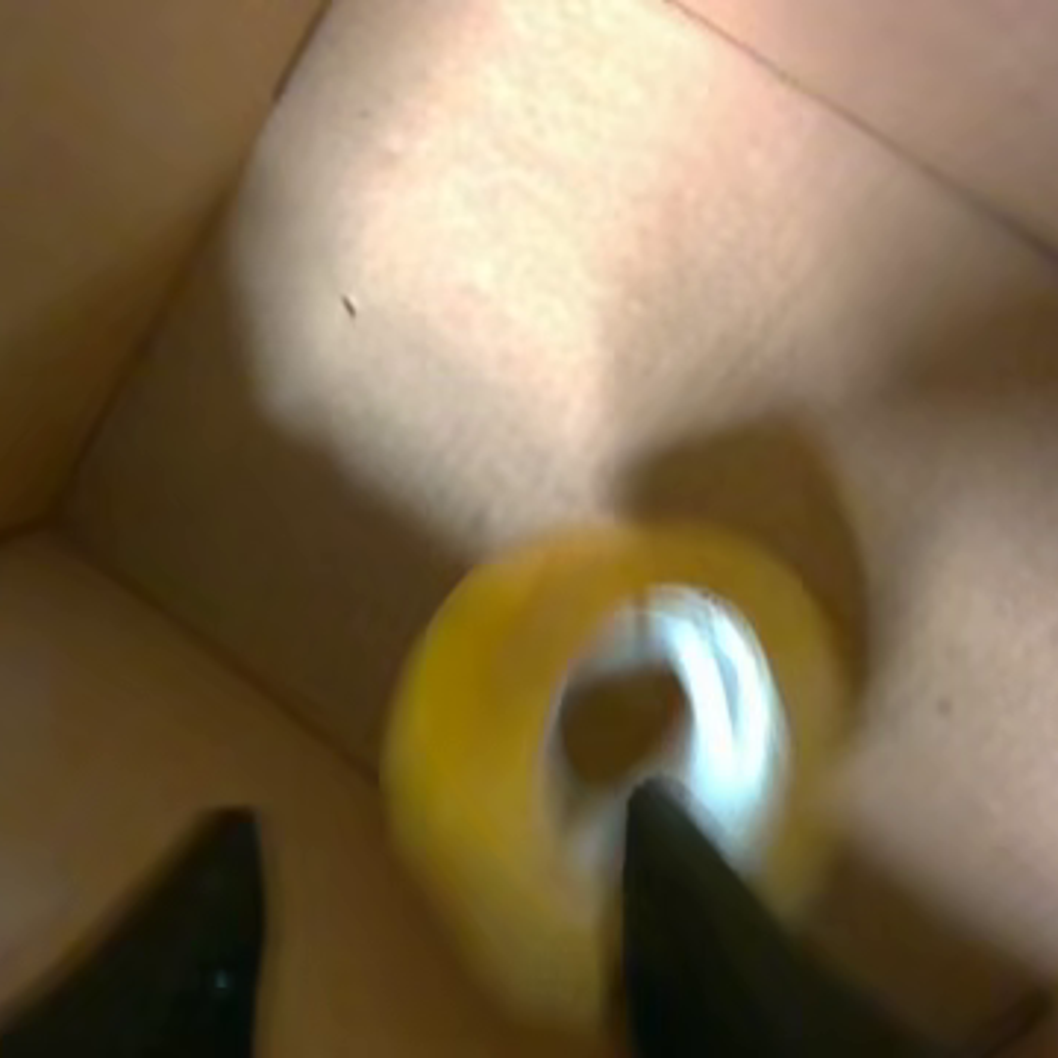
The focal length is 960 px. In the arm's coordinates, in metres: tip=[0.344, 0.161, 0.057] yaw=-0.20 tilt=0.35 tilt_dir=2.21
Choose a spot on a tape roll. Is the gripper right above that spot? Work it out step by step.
Tape roll: pixel (624, 656)
Spot straight below the gripper: (492, 721)
Gap right in the image ≈ 0.016 m
Gap up in the image ≈ 0.004 m
Image right, in the arm's axes = (cos(yaw), sin(yaw)) = (cos(-0.20), sin(-0.20)) = (0.980, -0.199)
Image up, in the arm's axes = (-sin(yaw), cos(yaw)) = (0.199, 0.980)
Move = gap right × image right + gap up × image up = 0.016 × (0.980, -0.199) + 0.004 × (0.199, 0.980) = (0.016, 0.001) m
Goal = tip + move = (0.344, 0.161) + (0.016, 0.001) = (0.360, 0.162) m
Length of the move = √(0.016² + 0.001²) = 0.016 m
Lined up (within 0.02 m)? 0.016 < 0.02, so yes
